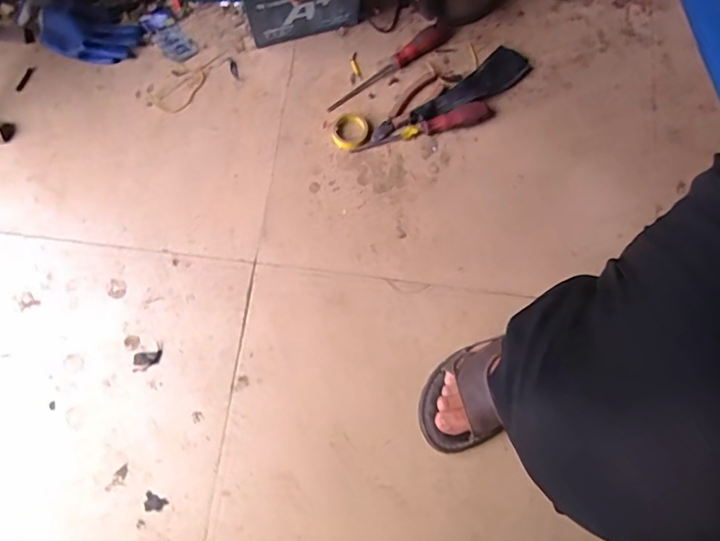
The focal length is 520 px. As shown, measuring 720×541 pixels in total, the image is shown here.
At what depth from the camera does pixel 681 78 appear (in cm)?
88.3

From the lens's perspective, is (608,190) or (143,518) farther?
(608,190)

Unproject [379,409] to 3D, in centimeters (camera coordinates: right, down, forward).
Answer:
(2.7, 19.4, 72.4)

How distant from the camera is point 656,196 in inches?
31.64

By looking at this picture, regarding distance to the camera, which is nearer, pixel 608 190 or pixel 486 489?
pixel 486 489

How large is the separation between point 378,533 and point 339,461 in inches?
4.04

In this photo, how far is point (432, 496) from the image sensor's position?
27.13 inches

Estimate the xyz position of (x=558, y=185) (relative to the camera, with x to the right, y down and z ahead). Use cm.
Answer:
(31.3, -13.5, 81.9)

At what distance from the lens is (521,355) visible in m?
0.330

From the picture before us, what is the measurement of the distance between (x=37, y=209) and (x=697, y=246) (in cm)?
85.5

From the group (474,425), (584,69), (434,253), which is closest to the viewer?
(474,425)

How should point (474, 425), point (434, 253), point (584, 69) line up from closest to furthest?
point (474, 425) → point (434, 253) → point (584, 69)

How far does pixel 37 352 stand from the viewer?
29.25 inches

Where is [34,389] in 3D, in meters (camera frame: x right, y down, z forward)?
(-0.458, 0.168, 0.729)

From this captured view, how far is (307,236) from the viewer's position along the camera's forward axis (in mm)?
791

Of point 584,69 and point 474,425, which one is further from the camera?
point 584,69

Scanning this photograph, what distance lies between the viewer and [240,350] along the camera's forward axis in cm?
74.1

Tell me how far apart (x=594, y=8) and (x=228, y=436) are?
0.950 meters

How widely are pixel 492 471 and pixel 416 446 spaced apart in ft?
0.347

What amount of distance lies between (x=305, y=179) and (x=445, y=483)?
48.8 cm

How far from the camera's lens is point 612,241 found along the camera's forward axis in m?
0.770

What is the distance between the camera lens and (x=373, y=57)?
0.882 meters

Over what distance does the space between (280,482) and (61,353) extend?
36.5cm
